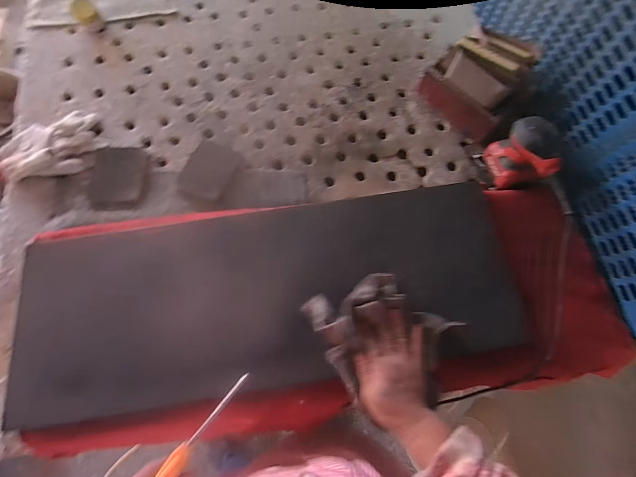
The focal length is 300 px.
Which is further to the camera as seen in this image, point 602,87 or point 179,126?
point 179,126

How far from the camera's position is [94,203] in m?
0.611

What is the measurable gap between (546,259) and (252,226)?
0.604 m

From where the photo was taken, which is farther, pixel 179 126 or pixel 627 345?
pixel 179 126

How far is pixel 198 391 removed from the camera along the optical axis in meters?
0.646

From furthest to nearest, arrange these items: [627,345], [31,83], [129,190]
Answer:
1. [31,83]
2. [129,190]
3. [627,345]

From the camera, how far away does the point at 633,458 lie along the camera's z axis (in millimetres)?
1071

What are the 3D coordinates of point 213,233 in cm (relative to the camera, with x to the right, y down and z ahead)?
(-24.8, -1.1, 71.4)

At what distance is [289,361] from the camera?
71.6cm

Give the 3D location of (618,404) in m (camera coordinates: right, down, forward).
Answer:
(1.083, 0.602, 1.087)

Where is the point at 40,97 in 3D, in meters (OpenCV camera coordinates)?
(-0.627, -0.317, 0.684)

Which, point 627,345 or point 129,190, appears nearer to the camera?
point 627,345

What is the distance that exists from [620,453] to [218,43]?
1.881 meters

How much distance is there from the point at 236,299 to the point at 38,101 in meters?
0.633

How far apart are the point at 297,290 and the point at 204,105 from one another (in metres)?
0.483

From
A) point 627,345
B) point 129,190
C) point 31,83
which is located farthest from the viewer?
point 31,83

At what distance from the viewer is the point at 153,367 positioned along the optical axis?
611mm

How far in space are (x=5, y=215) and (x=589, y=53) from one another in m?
1.141

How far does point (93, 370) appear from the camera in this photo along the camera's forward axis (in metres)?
0.538

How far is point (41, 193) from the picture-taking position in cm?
62.1

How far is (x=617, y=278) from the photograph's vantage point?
0.535 m

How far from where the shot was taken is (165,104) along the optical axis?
0.690 metres

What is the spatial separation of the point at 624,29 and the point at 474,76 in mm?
206
